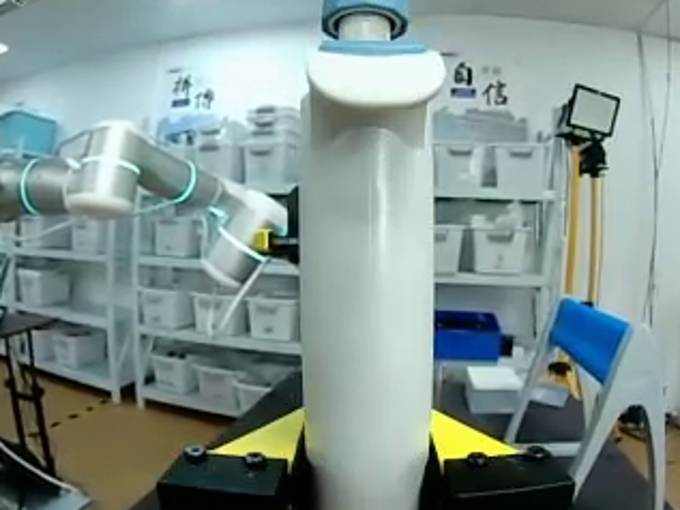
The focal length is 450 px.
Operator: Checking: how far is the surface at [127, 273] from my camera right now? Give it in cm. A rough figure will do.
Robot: 286 cm, roughly.
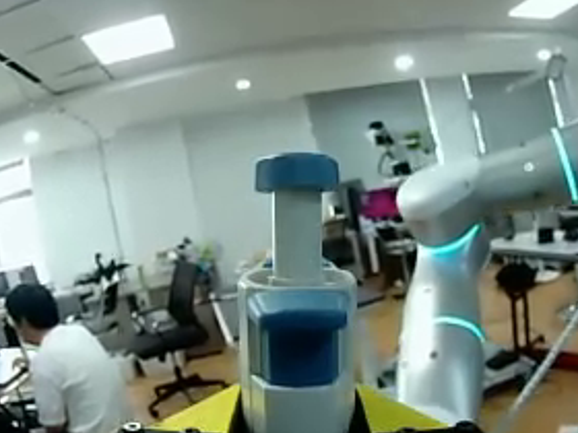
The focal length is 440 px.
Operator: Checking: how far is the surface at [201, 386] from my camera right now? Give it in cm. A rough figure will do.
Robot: 295 cm, roughly.
